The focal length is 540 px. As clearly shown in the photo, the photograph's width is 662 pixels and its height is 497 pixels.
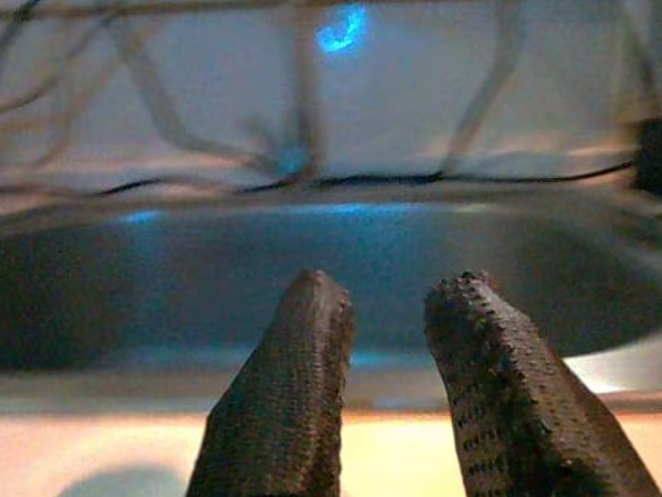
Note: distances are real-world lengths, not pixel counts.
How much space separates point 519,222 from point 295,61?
269 millimetres

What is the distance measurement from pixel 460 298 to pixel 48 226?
18.76 inches

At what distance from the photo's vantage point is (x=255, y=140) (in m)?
0.56

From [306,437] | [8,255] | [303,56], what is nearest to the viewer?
[306,437]

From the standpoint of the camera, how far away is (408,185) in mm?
550

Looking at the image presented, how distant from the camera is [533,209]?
0.45 meters

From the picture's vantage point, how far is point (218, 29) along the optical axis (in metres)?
0.54

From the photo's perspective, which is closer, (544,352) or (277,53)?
(544,352)

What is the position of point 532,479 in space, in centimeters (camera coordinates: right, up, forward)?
(2.4, -2.7, 6.2)

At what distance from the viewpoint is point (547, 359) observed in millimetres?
71

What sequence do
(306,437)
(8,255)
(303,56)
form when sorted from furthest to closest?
(303,56), (8,255), (306,437)

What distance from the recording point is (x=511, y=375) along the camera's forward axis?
0.07 m

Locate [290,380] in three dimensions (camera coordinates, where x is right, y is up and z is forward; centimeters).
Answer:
(-0.5, -1.7, 6.9)

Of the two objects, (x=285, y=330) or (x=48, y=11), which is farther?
(x=48, y=11)

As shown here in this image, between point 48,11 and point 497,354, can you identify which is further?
point 48,11

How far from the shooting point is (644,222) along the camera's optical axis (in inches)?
14.04

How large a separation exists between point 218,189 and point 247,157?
0.05 metres

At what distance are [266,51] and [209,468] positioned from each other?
1.726ft

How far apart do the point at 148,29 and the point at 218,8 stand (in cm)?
7.5

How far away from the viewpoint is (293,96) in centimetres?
54.4

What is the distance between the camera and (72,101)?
573mm

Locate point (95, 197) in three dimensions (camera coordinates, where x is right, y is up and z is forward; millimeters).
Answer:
(-254, 55, 583)

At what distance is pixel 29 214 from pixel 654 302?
0.52 m
